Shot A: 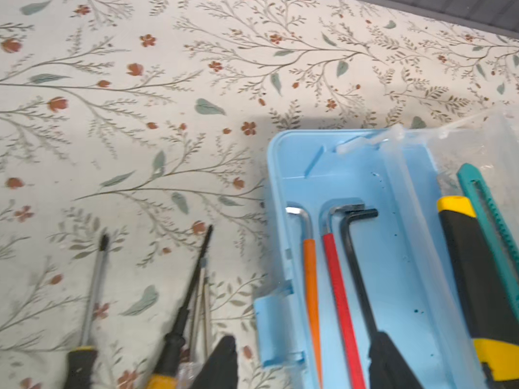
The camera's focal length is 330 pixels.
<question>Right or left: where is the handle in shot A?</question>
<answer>right</answer>
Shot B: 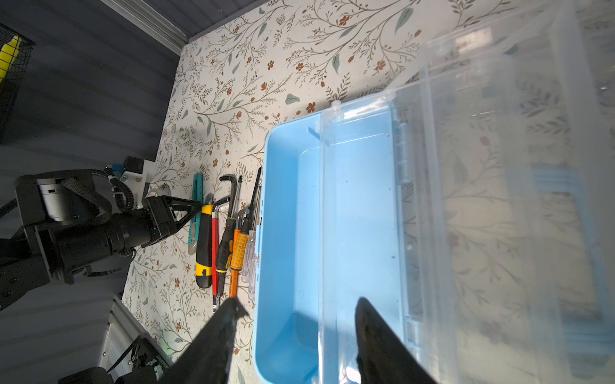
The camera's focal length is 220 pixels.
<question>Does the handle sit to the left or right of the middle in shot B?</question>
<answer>left</answer>
